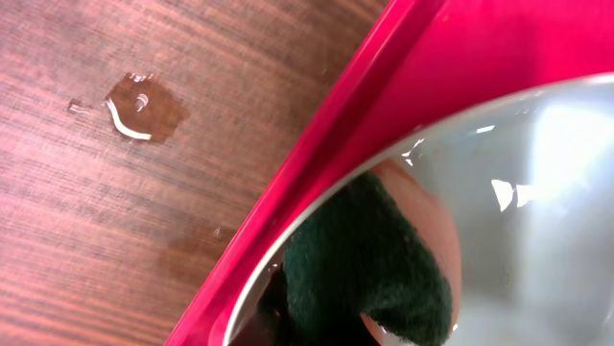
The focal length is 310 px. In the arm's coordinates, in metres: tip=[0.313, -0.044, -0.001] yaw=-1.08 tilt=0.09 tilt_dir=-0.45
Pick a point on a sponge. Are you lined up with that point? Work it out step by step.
Sponge: at (361, 268)
Spot straight below the gripper: (303, 266)
Error right in the picture ~ 0.011 m
Error up in the picture ~ 0.021 m
Picture right, in the arm's axes = (cos(yaw), sin(yaw)) = (cos(-1.08), sin(-1.08)) = (0.471, -0.882)
Picture up, in the arm's axes = (-sin(yaw), cos(yaw)) = (0.882, 0.471)
Move = error right * picture right + error up * picture up = 0.011 * (0.471, -0.882) + 0.021 * (0.882, 0.471) = (0.024, 0.000) m
Goal = tip + move = (0.313, -0.044) + (0.024, 0.000) = (0.337, -0.044) m
Length of the move = sqrt(0.024**2 + 0.000**2) = 0.024 m
Lined up (within 0.02 m)? 0.024 >= 0.02, so no
